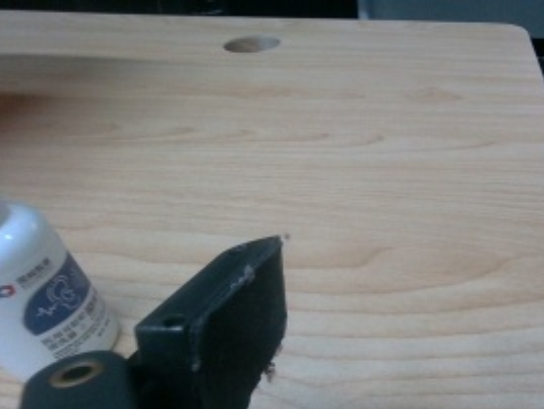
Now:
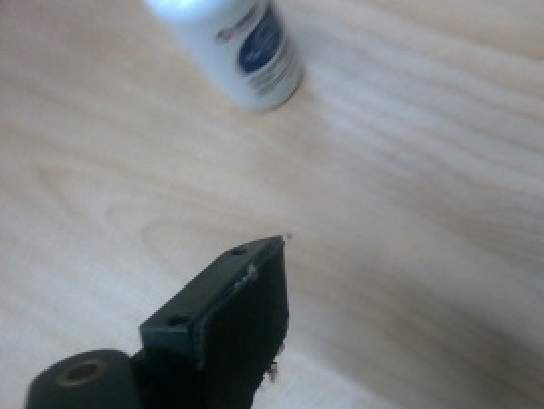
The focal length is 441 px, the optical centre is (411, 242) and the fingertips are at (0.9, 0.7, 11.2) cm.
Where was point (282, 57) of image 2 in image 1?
[85, 314]
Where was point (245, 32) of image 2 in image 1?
[32, 287]
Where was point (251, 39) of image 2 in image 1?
[42, 295]
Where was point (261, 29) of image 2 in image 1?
[55, 284]
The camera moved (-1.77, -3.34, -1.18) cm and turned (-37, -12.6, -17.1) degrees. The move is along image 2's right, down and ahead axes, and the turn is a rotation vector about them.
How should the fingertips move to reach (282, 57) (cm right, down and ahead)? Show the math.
In image 1: (85, 314)
Lens distortion: small
With the camera's turn undone = (85, 314) rotated by (37, 12.6, 17.1) degrees = (212, -72)
Parallax in y = -72 − 57 = -129 px
Pixels from centre = -72 − 242 = -314 px
Depth = (focal length × move down − pixels from centre × move ahead) / parallax = (441 × (-3.34) − (-314) × (-1.18)) / (-129) = (-1472.94 − 370.52) / (-129) = -1843.46 / (-129) = 14.3 cm
Right of the camera = (x − centre x) × depth / focal length = (282 − 411) × 14.3 / 441 = -4.2 cm
Down from the camera = (y − centre y) × depth / focal length = (57 − 242) × 14.3 / 441 = -6.0 cm
Offset = (right, down, depth) − fingertips = (-4.2, -6.0, 14.3) − (0.9, 0.7, 11.2) = (-5.1, -6.7, 3.1) cm
Would the fingertips close on that exact spot? no
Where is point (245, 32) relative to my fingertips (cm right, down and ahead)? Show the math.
In image 1: (32, 287)
Lens distortion: small
With the camera's turn undone = (32, 287) rotated by (37, 12.6, 17.1) degrees = (160, -122)
Parallax in y = -122 − 32 = -154 px
Pixels from centre = -122 − 242 = -364 px
Depth = (focal length × move down − pixels from centre × move ahead) / parallax = (441 × (-3.34) − (-364) × (-1.18)) / (-154) = (-1472.94 − 429.52) / (-154) = -1902.46 / (-154) = 12.4 cm
Right of the camera = (x − centre x) × depth / focal length = (245 − 411) × 12.4 / 441 = -4.7 cm
Down from the camera = (y − centre y) × depth / focal length = (32 − 242) × 12.4 / 441 = -5.9 cm
Offset = (right, down, depth) − fingertips = (-4.7, -5.9, 12.4) − (0.9, 0.7, 11.2) = (-5.6, -6.6, 1.2) cm
Would the fingertips close on that exact spot? no
